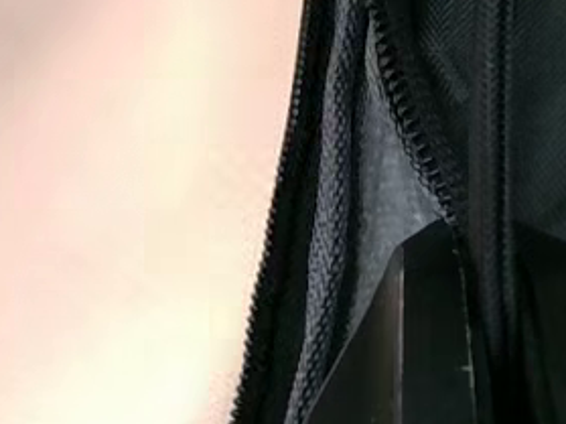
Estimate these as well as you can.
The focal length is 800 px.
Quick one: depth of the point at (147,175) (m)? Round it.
0.12 m
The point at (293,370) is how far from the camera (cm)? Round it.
10 cm
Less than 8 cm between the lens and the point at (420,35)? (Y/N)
N
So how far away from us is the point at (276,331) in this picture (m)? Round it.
0.10 m
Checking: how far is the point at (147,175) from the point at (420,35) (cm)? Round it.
5 cm
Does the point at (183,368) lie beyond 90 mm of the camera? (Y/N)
Y
